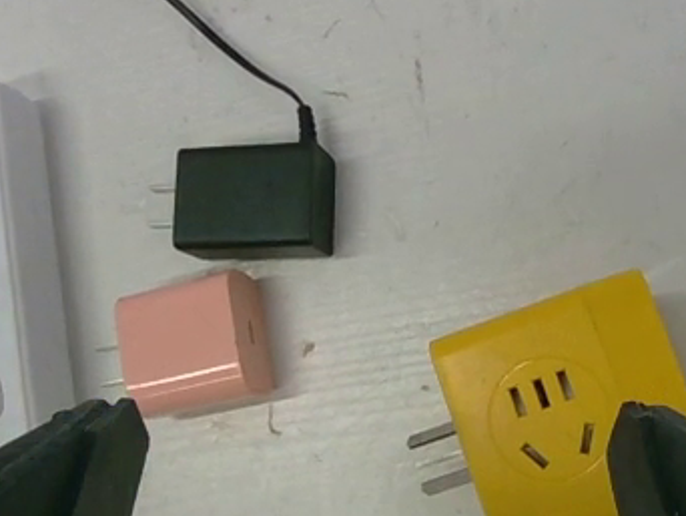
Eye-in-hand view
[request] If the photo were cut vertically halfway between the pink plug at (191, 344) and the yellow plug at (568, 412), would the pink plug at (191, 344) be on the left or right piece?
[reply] left
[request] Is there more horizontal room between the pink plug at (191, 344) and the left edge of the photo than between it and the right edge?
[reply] no
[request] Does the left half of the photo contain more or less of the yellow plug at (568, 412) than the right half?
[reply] less
